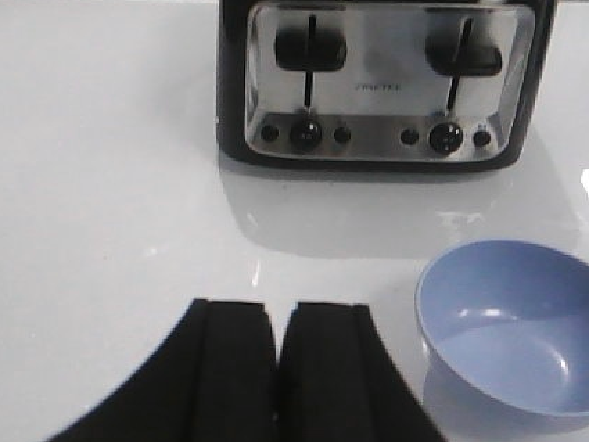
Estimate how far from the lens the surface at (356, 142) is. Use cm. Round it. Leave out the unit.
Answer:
56
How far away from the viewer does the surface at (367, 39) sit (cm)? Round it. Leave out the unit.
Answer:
51
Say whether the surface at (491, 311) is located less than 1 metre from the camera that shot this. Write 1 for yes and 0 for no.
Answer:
1
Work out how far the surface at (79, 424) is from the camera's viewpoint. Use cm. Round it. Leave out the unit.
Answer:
8
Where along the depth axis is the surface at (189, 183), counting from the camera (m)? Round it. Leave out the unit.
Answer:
0.58
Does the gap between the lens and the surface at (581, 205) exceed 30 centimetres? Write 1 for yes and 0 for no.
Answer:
1
